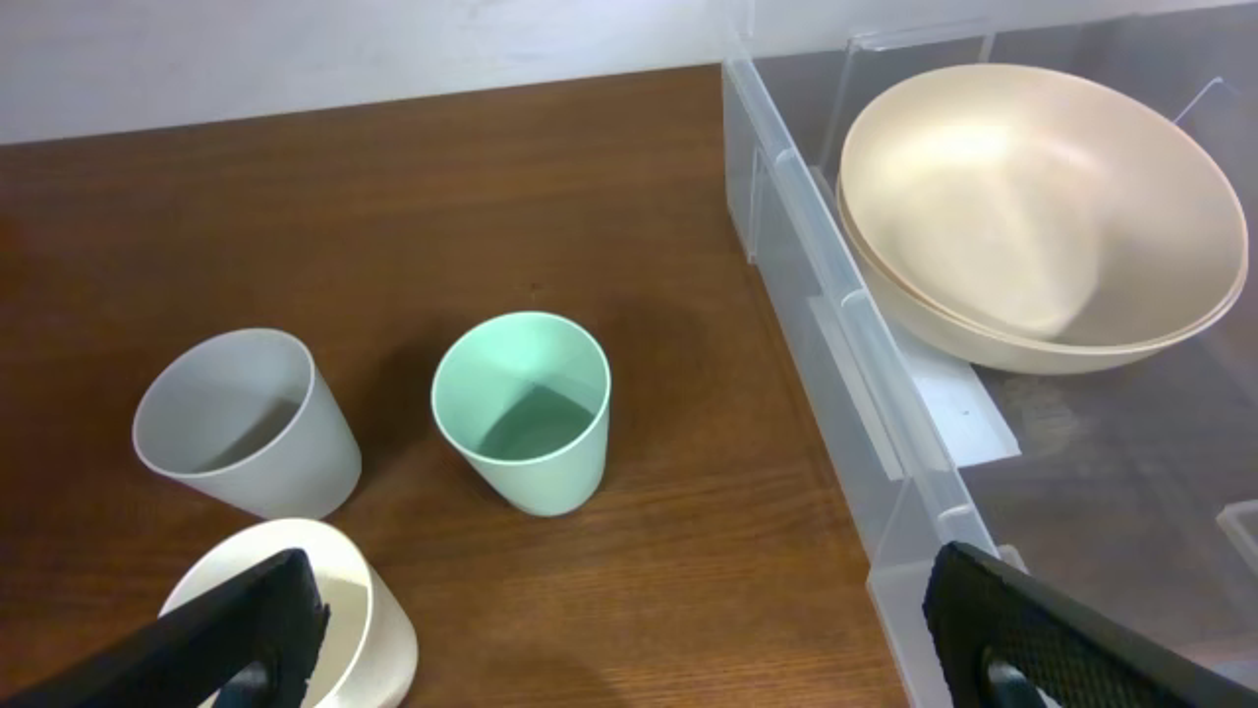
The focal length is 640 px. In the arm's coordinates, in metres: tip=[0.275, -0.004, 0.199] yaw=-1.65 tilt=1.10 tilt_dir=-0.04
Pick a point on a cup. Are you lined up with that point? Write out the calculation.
Cup: at (242, 433)
Spot straight below the gripper: below the picture
Offset right in the picture: about -0.213 m
Offset up in the picture: about 0.132 m
Picture right, in the arm's axes = (cos(yaw), sin(yaw)) = (cos(-1.65), sin(-1.65)) = (-0.079, -0.997)
Picture up, in the arm's axes = (-sin(yaw), cos(yaw)) = (0.997, -0.079)
Move = offset right * picture right + offset up * picture up = -0.213 * (-0.079, -0.997) + 0.132 * (0.997, -0.079) = (0.148, 0.202) m
Target = tip + move = (0.275, -0.004) + (0.148, 0.202) = (0.423, 0.198) m
Distance to move = sqrt(0.148^2 + 0.202^2) = 0.250 m
Lined up (within 0.02 m)? 0.250 >= 0.02, so no
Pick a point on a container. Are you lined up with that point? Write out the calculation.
Container: at (1093, 510)
Spot straight below the gripper: below the picture
Offset right in the picture: about 0.212 m
Offset up in the picture: about 0.094 m
Picture right, in the arm's axes = (cos(yaw), sin(yaw)) = (cos(-1.65), sin(-1.65)) = (-0.079, -0.997)
Picture up, in the arm's axes = (-sin(yaw), cos(yaw)) = (0.997, -0.079)
Move = offset right * picture right + offset up * picture up = 0.212 * (-0.079, -0.997) + 0.094 * (0.997, -0.079) = (0.077, -0.219) m
Target = tip + move = (0.275, -0.004) + (0.077, -0.219) = (0.352, -0.223) m
Distance to move = sqrt(0.077^2 + (-0.219)^2) = 0.232 m
Lined up (within 0.02 m)? 0.232 >= 0.02, so no
